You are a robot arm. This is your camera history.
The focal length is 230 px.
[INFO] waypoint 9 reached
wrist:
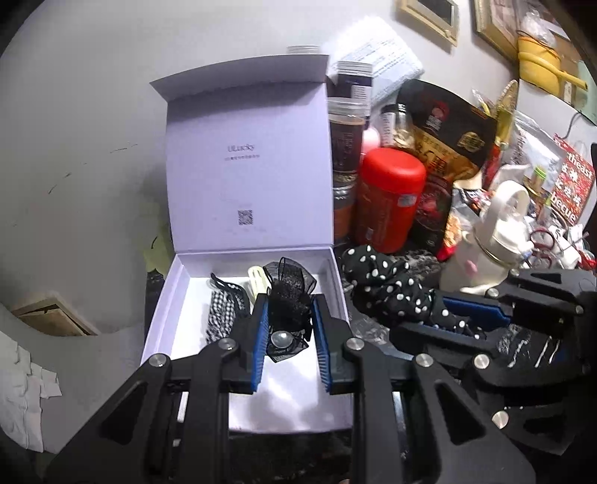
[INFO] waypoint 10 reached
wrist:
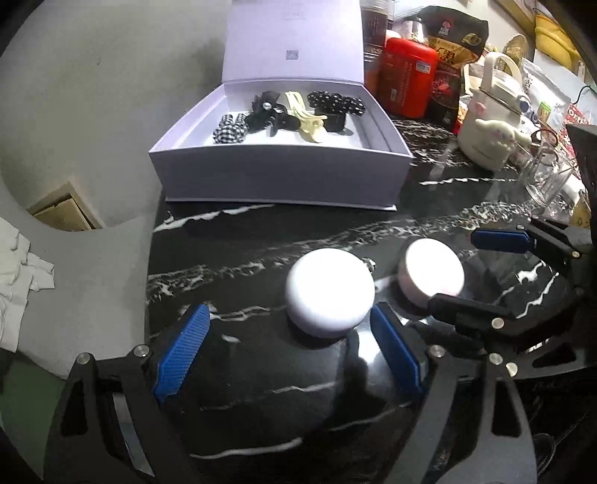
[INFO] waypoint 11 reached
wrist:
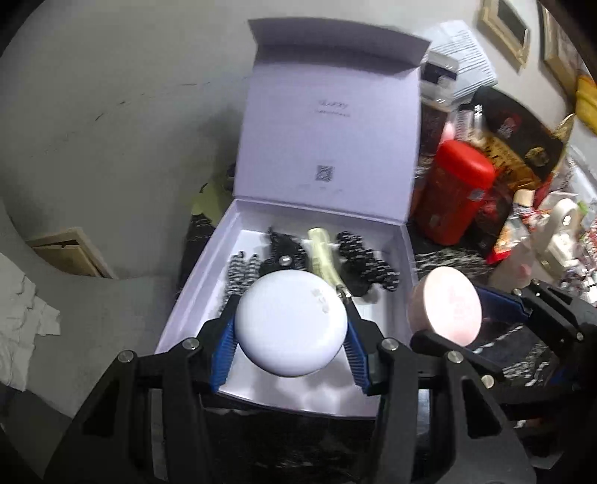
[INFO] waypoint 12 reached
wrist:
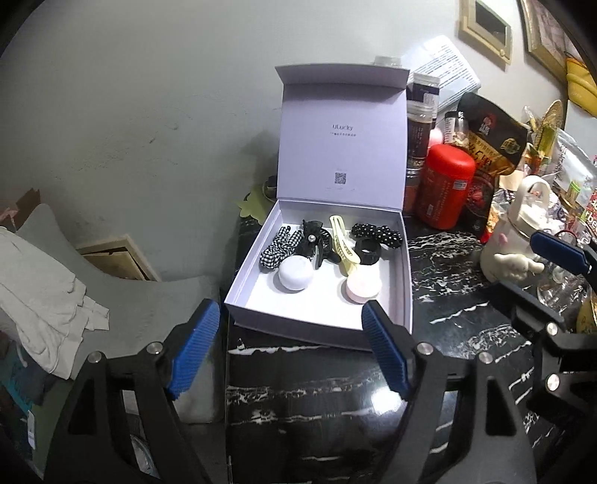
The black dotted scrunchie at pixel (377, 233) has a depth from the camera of 14 inches.
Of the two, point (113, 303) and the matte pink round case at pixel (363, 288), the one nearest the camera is the matte pink round case at pixel (363, 288).
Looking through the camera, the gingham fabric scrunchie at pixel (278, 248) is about 15 inches away.
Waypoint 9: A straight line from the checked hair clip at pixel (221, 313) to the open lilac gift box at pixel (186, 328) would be 3 inches long.
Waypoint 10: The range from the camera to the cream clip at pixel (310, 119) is 10 inches.
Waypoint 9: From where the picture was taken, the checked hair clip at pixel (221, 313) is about 10 inches away.
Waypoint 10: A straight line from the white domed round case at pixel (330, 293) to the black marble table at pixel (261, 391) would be 3 inches long.
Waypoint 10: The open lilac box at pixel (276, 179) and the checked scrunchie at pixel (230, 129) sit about 4 inches from each other.
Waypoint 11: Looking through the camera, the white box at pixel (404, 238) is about 10 inches away.
